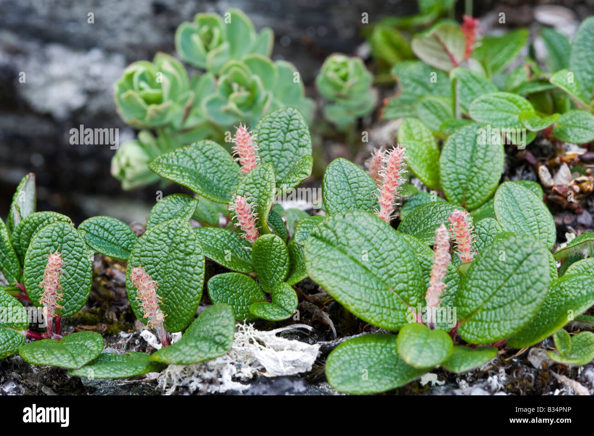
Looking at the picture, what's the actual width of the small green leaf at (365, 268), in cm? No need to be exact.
2 centimetres or so.
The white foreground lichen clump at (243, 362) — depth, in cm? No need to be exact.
Depth: 20 centimetres.
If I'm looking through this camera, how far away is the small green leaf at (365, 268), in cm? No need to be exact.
It's 19 centimetres away.
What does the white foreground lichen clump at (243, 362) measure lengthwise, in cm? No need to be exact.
4 centimetres end to end.
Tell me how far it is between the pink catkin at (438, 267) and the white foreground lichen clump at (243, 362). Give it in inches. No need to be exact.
Straight line: 2 inches.
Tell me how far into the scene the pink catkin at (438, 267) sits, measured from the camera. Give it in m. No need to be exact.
Somewhere near 0.18 metres.
